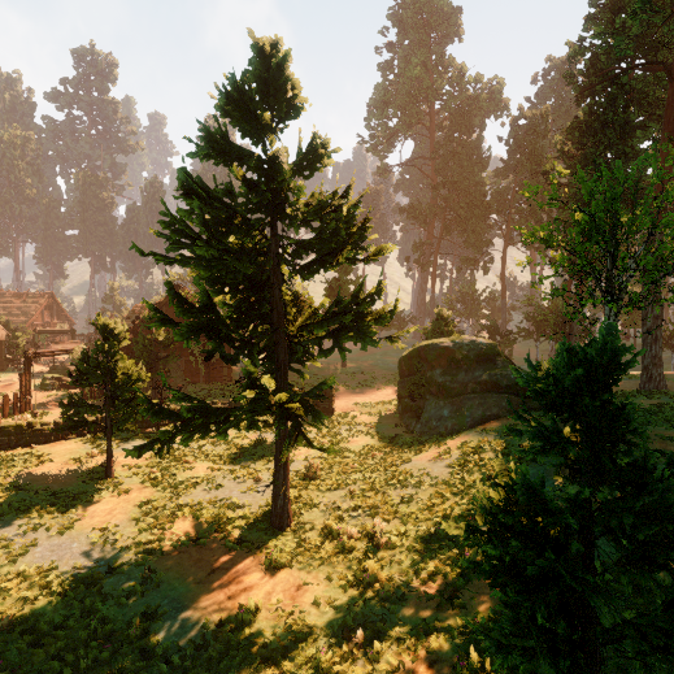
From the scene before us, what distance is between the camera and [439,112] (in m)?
58.8

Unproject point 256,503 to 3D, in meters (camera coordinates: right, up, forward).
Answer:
(-2.80, -5.82, 14.83)

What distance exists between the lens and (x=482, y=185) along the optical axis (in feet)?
176

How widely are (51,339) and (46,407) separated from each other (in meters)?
38.0

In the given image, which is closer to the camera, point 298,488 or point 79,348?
point 298,488

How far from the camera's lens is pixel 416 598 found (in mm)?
9968

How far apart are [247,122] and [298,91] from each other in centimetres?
171

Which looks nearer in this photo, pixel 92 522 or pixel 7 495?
pixel 92 522

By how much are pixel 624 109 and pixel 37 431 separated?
4173 centimetres

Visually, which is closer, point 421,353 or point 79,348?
point 421,353

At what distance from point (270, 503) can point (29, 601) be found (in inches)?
263

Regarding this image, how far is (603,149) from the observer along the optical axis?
29553mm

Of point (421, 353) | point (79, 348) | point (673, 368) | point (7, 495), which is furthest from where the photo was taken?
point (673, 368)

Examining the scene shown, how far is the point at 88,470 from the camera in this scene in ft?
55.9

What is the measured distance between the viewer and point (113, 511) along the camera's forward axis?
14.2 m

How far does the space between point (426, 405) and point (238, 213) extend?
14.4 meters

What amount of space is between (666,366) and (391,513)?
4625cm

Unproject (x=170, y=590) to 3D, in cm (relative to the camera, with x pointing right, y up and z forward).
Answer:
(-428, -654, 1106)

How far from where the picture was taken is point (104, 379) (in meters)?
15.9

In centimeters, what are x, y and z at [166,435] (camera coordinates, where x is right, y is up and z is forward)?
(-451, -262, 1129)

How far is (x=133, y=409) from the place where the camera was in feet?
51.0

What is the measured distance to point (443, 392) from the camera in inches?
830

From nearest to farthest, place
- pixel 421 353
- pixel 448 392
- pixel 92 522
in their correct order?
pixel 92 522 → pixel 448 392 → pixel 421 353
